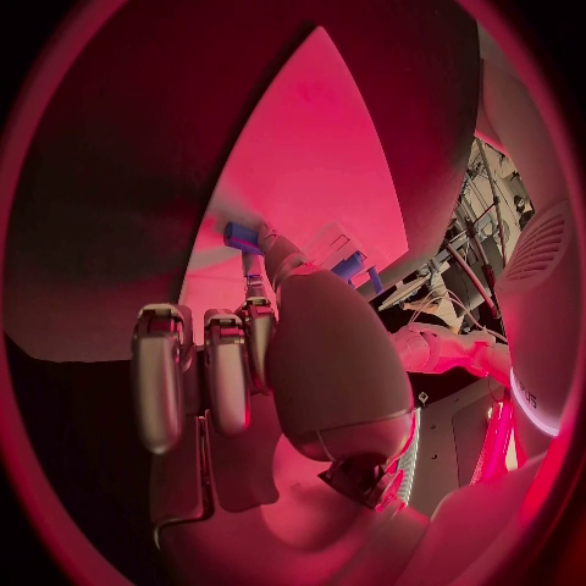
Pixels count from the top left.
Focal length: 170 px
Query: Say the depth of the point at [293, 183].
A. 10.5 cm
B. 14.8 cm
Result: A. 10.5 cm
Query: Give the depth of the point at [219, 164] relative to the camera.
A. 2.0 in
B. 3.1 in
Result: B. 3.1 in
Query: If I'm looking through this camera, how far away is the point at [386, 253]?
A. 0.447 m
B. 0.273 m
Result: B. 0.273 m
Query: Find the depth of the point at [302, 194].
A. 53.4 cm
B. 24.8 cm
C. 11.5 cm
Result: C. 11.5 cm
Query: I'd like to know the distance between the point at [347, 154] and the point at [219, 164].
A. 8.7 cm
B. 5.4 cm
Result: A. 8.7 cm
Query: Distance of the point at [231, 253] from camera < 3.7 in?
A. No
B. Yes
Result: A. No
